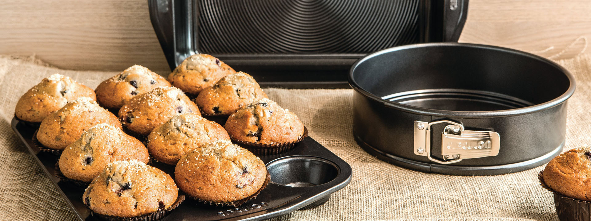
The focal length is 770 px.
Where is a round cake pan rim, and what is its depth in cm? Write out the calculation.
Position in the image: (465, 113)
Opposite edges: (348, 78), (573, 90)
Size in the image = √((573 - 348)² + (90 - 78)²) = 225 px
Actual size ≈ 22.7 cm
Depth = focal length · actual size / size in the image = 770 · 22.7 / 225 = 77.7 cm
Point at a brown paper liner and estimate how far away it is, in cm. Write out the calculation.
Position in the image: (239, 201)
Opposite edges: (192, 199), (270, 180)
Size in the image = √((270 - 192)² + (199 - 180)²) = 80 px
Actual size ≈ 7.2 cm
Depth = focal length · actual size / size in the image = 770 · 7.2 / 80 = 69.3 cm
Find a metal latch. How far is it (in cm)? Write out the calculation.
Position in the image: (456, 142)
Opposite edges: (414, 138), (499, 145)
Size in the image = √((499 - 414)² + (145 - 138)²) = 85 px
Actual size ≈ 8.7 cm
Depth = focal length · actual size / size in the image = 770 · 8.7 / 85 = 78.8 cm
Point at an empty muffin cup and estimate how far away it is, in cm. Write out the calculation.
Position in the image: (303, 173)
Opposite edges: (266, 167), (334, 178)
Size in the image = √((334 - 266)² + (178 - 167)²) = 69 px
Actual size ≈ 7.1 cm
Depth = focal length · actual size / size in the image = 770 · 7.1 / 69 = 79.2 cm
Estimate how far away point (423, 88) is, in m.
1.008
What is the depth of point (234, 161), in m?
0.711
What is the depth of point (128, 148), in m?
0.746
